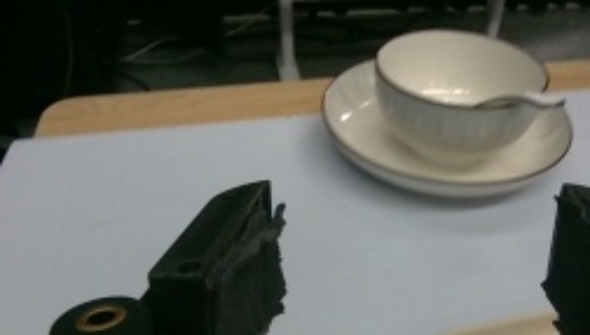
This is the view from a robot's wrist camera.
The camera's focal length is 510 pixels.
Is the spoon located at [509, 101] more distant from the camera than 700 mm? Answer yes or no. No.
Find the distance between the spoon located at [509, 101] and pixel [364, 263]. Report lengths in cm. 12.8 cm.
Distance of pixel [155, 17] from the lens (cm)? 188.4 cm.
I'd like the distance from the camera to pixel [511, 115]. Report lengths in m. 0.291 m.
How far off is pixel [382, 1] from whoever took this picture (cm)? 220.3 cm.
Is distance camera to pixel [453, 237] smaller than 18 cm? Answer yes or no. No.
